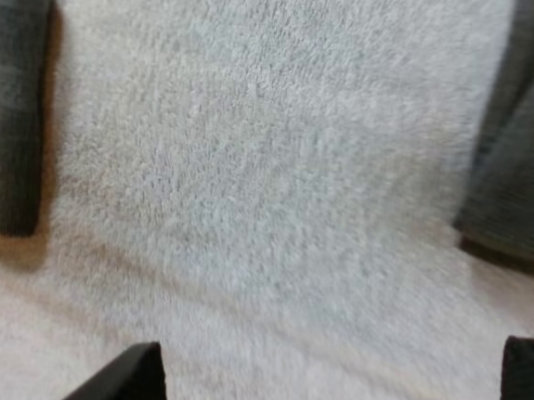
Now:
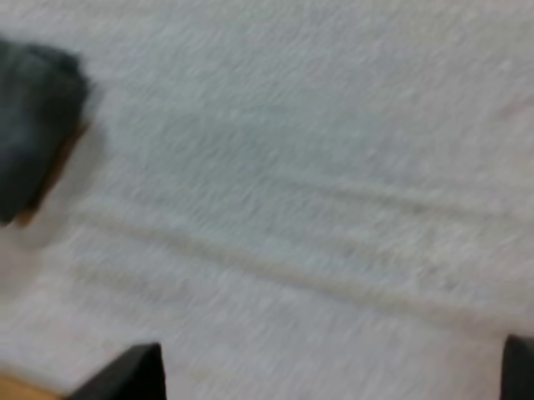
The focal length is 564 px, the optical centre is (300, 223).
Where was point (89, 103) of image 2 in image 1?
[65, 91]
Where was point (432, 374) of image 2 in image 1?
out of view
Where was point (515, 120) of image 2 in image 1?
out of view
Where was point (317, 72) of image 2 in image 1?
[476, 59]
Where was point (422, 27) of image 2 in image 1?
out of view
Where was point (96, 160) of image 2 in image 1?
[92, 183]
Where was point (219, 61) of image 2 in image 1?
[275, 28]
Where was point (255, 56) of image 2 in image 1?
[345, 19]
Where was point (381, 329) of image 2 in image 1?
out of view
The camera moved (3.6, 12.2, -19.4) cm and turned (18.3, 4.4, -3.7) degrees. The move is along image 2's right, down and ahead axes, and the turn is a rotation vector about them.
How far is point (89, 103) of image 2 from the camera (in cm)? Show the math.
In image 1: (65, 91)
Lens distortion: small
Without the rotation = (65, 91) rotated by (-18.3, -4.4, 3.7) degrees = (23, 256)
Parallax in y = 256 - 103 = 153 px
Pixels from centre = 256 - 223 = 33 px
Depth = (focal length * move down - pixels from centre * move ahead) / parallax = (564 * 12.2 - 33 * (-19.4)) / 153 = (6880.8 - (-640.2)) / 153 = 7521 / 153 = 49.2 cm
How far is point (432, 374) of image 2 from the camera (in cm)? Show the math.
In image 1: out of view, so can't triangulate
Depth: about 36.4 cm
